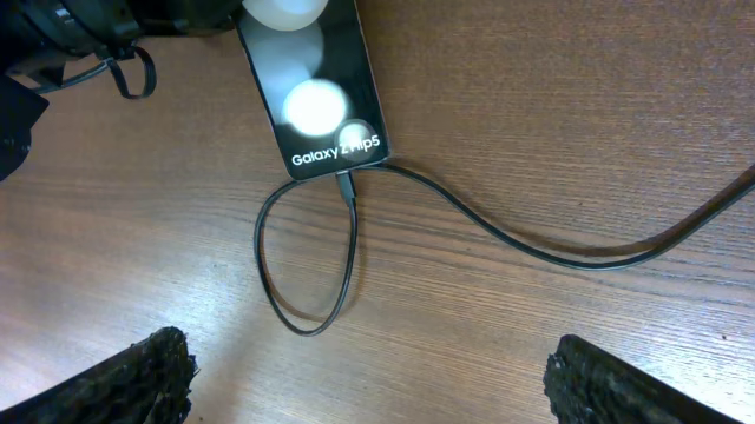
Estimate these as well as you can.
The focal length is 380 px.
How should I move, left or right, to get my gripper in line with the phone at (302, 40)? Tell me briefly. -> Left!
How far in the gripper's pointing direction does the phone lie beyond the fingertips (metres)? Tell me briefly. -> 0.186m or so.
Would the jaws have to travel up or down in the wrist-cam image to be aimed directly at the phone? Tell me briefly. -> Direction: up.
